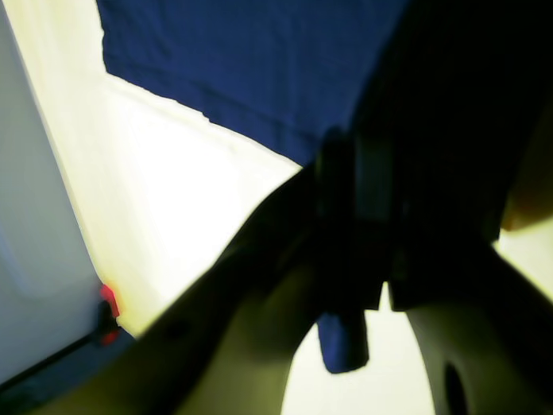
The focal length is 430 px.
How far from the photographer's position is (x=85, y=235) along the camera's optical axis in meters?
0.84

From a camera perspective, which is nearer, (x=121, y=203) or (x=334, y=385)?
(x=334, y=385)

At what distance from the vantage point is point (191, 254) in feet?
1.67

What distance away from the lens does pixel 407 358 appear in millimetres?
288

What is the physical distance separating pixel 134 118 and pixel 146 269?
262mm

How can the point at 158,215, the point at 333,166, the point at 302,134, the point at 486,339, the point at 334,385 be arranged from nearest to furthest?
1. the point at 486,339
2. the point at 333,166
3. the point at 302,134
4. the point at 334,385
5. the point at 158,215

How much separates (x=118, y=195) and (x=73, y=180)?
0.17 meters

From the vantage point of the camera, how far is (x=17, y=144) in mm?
697

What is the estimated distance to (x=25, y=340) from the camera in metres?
0.82

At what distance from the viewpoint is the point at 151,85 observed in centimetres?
37.1

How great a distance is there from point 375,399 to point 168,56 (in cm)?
30.1

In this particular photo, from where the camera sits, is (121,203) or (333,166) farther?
(121,203)

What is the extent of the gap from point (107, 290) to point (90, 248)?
0.282 feet

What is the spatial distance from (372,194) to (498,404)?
4.7 centimetres

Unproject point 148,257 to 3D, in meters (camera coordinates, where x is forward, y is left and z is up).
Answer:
(0.623, 0.165, -0.065)

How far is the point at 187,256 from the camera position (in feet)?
1.69

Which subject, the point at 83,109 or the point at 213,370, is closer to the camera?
the point at 213,370

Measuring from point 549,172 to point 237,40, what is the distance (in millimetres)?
187

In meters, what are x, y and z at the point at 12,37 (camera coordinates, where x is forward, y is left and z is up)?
(0.641, 0.344, 0.227)

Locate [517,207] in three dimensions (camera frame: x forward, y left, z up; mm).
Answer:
(181, -110, 0)

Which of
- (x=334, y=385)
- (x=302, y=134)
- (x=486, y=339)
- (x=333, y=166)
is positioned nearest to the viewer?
(x=486, y=339)

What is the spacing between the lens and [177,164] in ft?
1.42

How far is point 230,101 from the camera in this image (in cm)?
29.4
